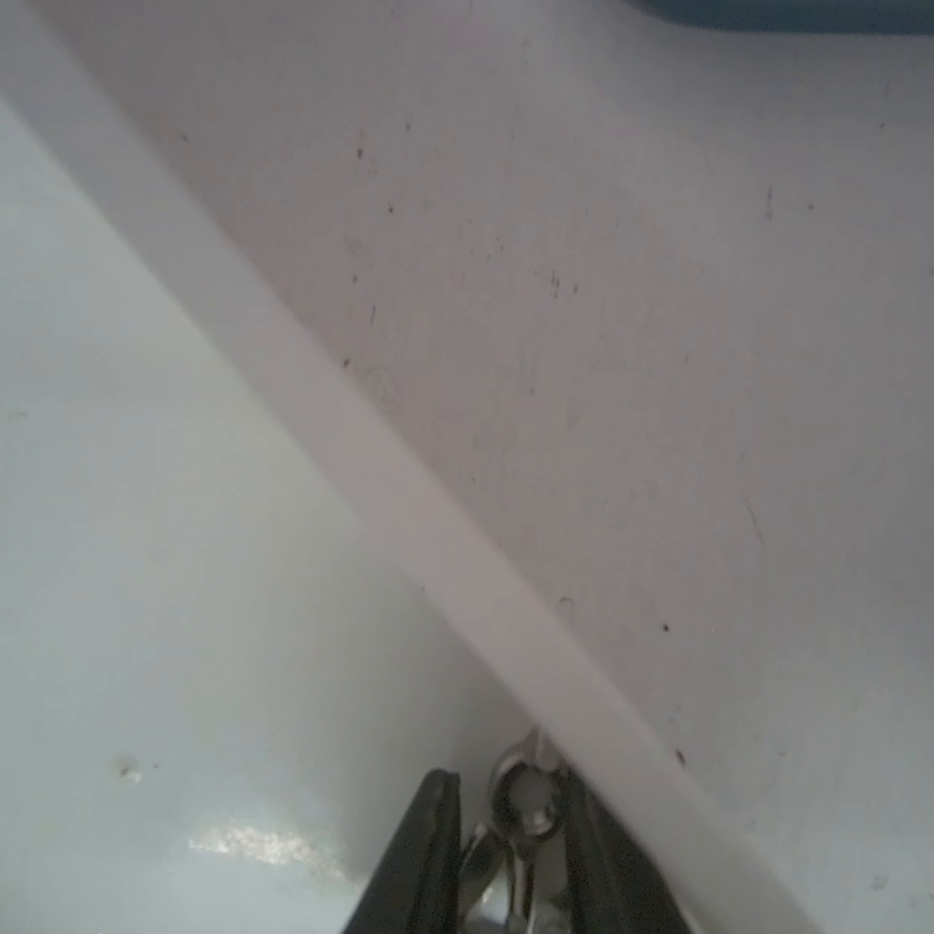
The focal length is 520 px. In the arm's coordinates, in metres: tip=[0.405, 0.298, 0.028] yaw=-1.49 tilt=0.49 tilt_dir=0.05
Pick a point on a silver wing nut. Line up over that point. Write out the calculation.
Silver wing nut: pixel (521, 798)
Where the gripper would land: (481, 765)
Gap right in the image ≈ 0.008 m
Gap up in the image ≈ -0.006 m
Image right, in the arm's axes = (cos(yaw), sin(yaw)) = (cos(-1.49), sin(-1.49)) = (0.081, -0.997)
Image up, in the arm's axes = (-sin(yaw), cos(yaw)) = (0.997, 0.081)
Move = gap right * image right + gap up * image up = 0.008 * (0.081, -0.997) + (-0.006) * (0.997, 0.081) = (-0.005, -0.008) m
New position = tip + move = (0.405, 0.298) + (-0.005, -0.008) = (0.400, 0.290) m
Length of the move = sqrt((-0.005)^2 + (-0.008)^2) = 0.009 m
Lined up already (within 0.02 m)? 0.009 < 0.02, so yes
